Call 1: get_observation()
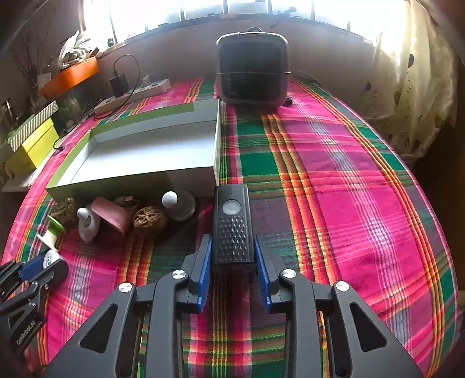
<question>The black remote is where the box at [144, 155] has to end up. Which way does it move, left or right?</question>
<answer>right</answer>
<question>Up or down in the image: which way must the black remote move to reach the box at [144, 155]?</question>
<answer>up</answer>
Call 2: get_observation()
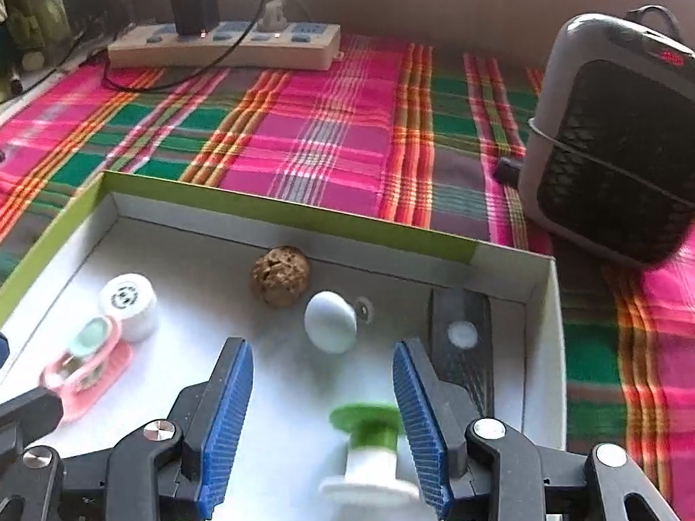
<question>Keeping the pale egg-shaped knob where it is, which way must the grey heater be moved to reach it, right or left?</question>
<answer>left</answer>
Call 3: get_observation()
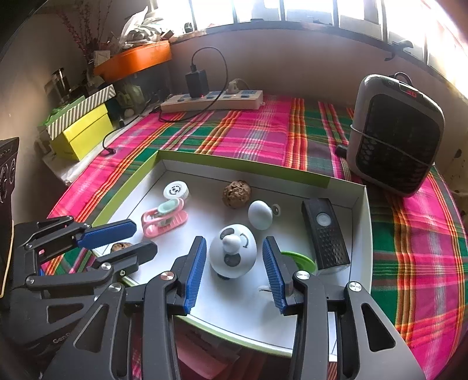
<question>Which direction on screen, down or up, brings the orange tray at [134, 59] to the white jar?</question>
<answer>down</answer>
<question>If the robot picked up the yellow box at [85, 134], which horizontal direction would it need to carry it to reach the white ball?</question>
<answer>right</answer>
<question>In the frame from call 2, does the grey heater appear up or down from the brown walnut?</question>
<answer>up</answer>
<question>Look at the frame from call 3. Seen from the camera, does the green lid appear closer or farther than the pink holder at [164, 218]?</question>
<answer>closer</answer>
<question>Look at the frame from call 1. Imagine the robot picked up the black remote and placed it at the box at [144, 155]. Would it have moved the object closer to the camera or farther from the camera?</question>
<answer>farther</answer>
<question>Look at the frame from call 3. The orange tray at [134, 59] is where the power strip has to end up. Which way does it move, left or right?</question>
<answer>left</answer>
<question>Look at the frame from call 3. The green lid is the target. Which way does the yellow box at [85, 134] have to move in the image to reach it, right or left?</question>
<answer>right</answer>
